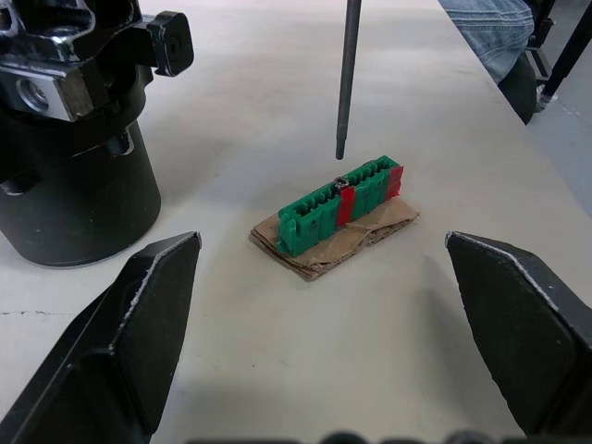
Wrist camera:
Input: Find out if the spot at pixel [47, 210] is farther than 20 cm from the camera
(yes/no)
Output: No
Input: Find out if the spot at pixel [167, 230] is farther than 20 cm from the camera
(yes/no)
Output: No
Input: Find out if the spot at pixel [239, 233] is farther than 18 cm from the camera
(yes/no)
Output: No
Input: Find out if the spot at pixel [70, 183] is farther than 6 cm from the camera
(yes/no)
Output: Yes
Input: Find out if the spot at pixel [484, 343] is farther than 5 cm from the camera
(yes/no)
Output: Yes
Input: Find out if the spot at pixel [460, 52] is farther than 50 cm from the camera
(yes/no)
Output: No
